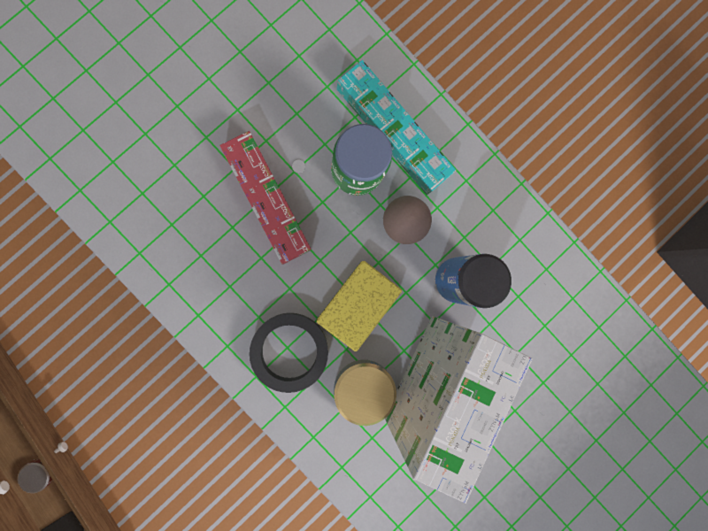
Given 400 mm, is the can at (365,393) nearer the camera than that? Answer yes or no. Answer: No
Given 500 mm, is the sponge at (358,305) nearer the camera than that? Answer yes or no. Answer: No
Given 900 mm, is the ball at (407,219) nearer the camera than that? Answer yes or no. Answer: Yes
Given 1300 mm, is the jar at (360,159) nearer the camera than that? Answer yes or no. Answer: Yes
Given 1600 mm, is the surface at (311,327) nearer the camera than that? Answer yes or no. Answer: Yes
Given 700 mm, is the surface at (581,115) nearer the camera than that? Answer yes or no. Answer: No
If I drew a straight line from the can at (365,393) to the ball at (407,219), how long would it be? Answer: 239 mm
